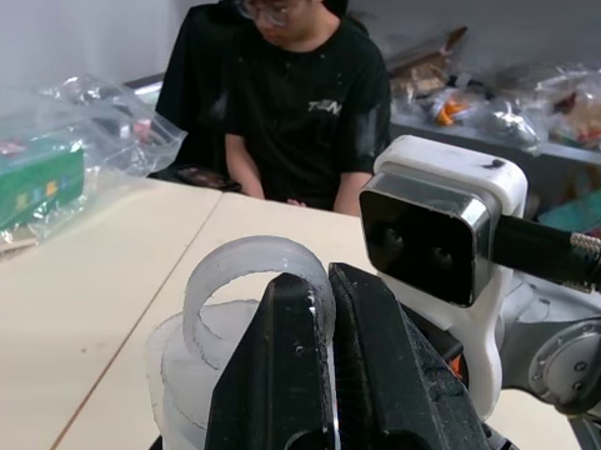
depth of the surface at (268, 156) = 113 cm
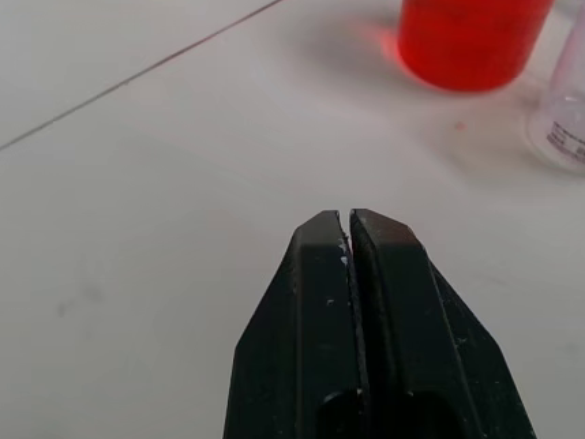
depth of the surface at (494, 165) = 29 cm
